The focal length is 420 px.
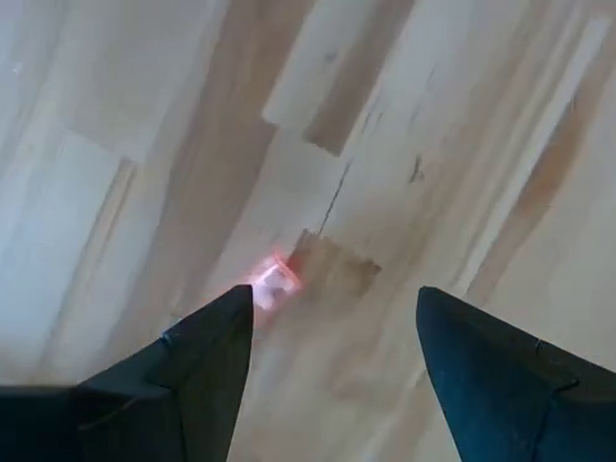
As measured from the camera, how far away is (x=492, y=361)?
0.238 ft

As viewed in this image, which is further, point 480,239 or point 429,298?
point 480,239

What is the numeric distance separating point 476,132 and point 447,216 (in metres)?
0.045

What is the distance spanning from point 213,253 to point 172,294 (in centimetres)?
3.3

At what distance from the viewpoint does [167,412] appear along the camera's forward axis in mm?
54

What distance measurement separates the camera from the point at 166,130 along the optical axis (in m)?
0.221

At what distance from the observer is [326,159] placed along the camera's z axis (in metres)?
0.220

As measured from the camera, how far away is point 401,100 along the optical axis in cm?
21.5

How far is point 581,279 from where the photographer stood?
0.221 m

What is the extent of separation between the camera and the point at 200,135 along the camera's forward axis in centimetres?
22.1

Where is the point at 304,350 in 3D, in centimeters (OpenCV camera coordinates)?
(-0.2, 6.7, 23.1)

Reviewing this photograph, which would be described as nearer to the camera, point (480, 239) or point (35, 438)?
point (35, 438)

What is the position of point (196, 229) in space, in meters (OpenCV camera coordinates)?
(-0.060, -0.001, 0.226)

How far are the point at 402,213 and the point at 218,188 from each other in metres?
0.099

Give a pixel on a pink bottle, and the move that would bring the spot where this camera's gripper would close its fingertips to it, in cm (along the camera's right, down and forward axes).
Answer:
(271, 279), offset (-2.9, 0.6, 11.8)

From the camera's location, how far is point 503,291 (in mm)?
224

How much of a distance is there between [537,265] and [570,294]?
0.025 metres
